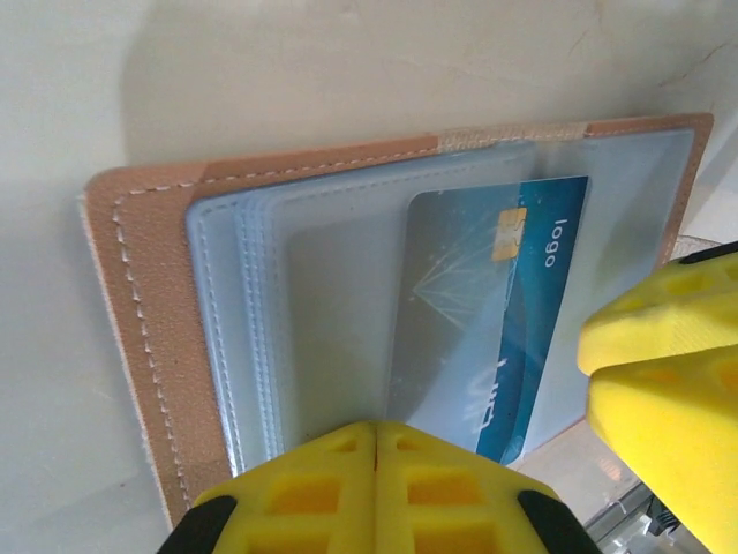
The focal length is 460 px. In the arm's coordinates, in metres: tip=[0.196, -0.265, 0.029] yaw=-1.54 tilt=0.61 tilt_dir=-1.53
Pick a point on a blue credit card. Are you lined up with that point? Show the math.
Blue credit card: pixel (488, 248)
Going straight down, the gripper lands at: (344, 410)
Gap right in the image ~ 0.028 m
Gap up in the image ~ 0.037 m
Image right, in the arm's axes = (cos(yaw), sin(yaw)) = (cos(-1.54), sin(-1.54)) = (0.031, -1.000)
Image up, in the arm's axes = (-sin(yaw), cos(yaw)) = (1.000, 0.031)
Move = gap right * image right + gap up * image up = 0.028 * (0.031, -1.000) + 0.037 * (1.000, 0.031) = (0.038, -0.027) m
Goal = tip + move = (0.196, -0.265) + (0.038, -0.027) = (0.234, -0.292) m
Length of the move = sqrt(0.038**2 + (-0.027)**2) = 0.047 m
Lined up (within 0.02 m)? 0.047 >= 0.02, so no
